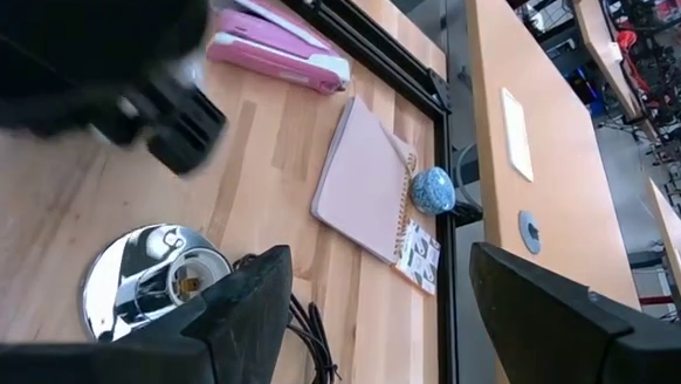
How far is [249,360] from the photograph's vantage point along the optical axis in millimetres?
73

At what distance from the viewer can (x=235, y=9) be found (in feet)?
1.219

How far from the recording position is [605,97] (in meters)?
2.789

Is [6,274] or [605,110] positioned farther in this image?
[605,110]

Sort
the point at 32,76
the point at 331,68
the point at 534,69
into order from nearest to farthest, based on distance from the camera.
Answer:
the point at 32,76, the point at 331,68, the point at 534,69

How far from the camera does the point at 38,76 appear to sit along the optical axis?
123 millimetres

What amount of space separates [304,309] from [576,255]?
65.0 cm

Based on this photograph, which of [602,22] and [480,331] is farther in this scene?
[602,22]

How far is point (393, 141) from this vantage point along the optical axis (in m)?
0.512

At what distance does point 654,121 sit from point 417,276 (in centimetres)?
345.9

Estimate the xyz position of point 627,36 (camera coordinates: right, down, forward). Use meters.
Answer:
(2.279, -1.229, 2.958)

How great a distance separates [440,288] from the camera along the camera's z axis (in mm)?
497

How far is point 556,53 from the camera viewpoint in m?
2.649

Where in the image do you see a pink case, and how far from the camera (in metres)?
(276, 53), 0.385 metres

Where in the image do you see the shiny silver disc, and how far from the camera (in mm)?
(148, 288), 267 mm

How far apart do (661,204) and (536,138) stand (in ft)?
5.606

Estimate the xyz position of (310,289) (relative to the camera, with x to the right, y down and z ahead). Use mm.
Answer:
(-29, 94, 366)

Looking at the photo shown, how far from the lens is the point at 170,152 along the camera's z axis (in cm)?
20.7

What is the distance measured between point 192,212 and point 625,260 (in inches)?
45.51
